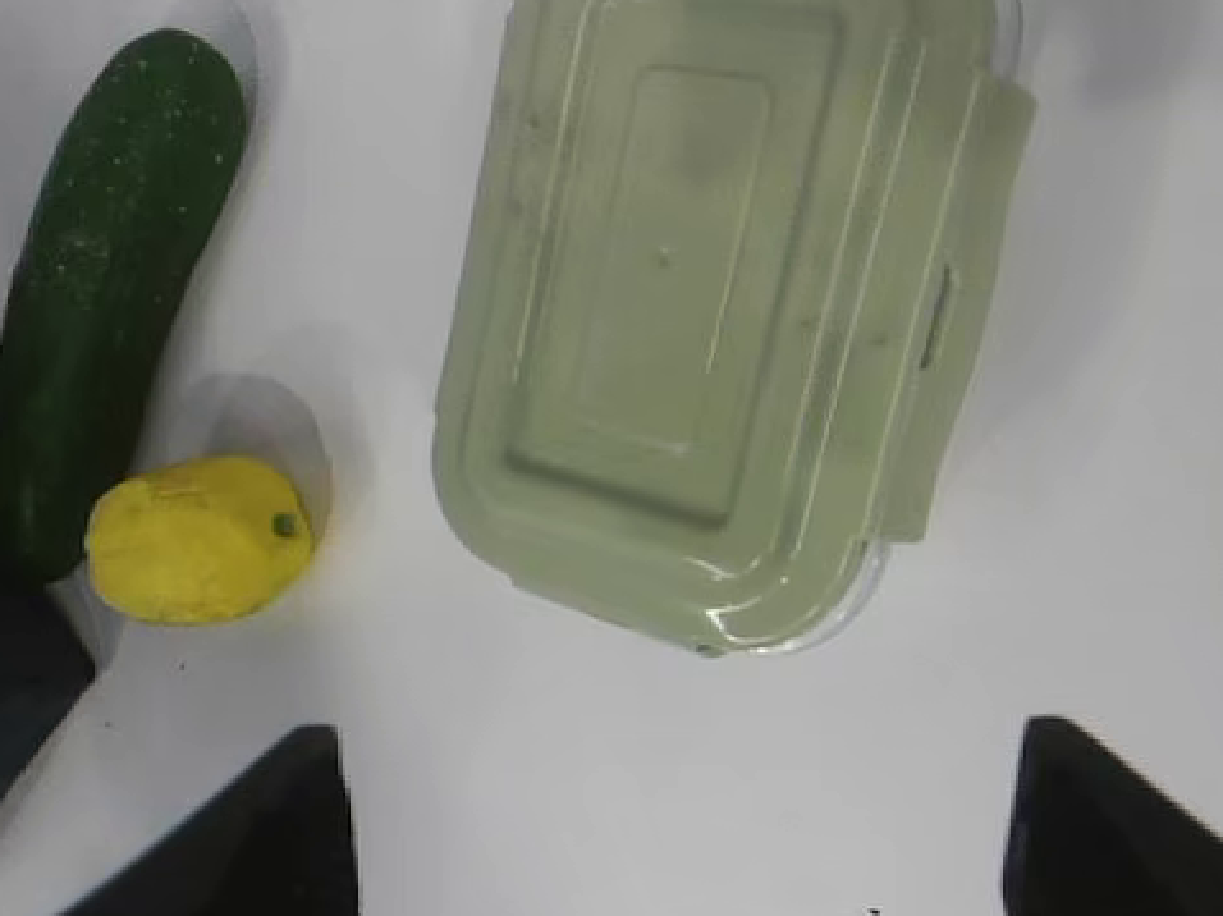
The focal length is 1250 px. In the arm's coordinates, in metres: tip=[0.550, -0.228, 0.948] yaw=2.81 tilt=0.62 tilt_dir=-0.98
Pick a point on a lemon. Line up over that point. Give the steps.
Lemon: at (198, 541)
Spot straight below the gripper: (1047, 614)
Error right in the image ≈ -0.207 m
Error up in the image ≈ 0.012 m
Image right, in the arm's axes = (cos(yaw), sin(yaw)) = (cos(2.81), sin(2.81)) = (-0.946, 0.326)
Image up, in the arm's axes = (-sin(yaw), cos(yaw)) = (-0.326, -0.946)
Move = error right · image right + error up · image up = -0.207 · (-0.946, 0.326) + 0.012 · (-0.326, -0.946) = (0.192, -0.079) m
Goal = tip + move = (0.550, -0.228) + (0.192, -0.079) = (0.742, -0.307) m
Length of the move = √(0.192² + (-0.079)²) = 0.208 m
Lined up already (within 0.02 m)? 0.208 ≥ 0.02, so no
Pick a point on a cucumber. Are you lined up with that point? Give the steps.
Cucumber: at (147, 162)
Spot straight below the gripper: (1047, 614)
Error right in the image ≈ -0.235 m
Error up in the image ≈ 0.114 m
Image right, in the arm's axes = (cos(yaw), sin(yaw)) = (cos(2.81), sin(2.81)) = (-0.946, 0.326)
Image up, in the arm's axes = (-sin(yaw), cos(yaw)) = (-0.326, -0.946)
Move = error right · image right + error up · image up = -0.235 · (-0.946, 0.326) + 0.114 · (-0.326, -0.946) = (0.185, -0.184) m
Goal = tip + move = (0.550, -0.228) + (0.185, -0.184) = (0.735, -0.412) m
Length of the move = √(0.185² + (-0.184)²) = 0.261 m
Lined up (within 0.02 m)? 0.261 ≥ 0.02, so no
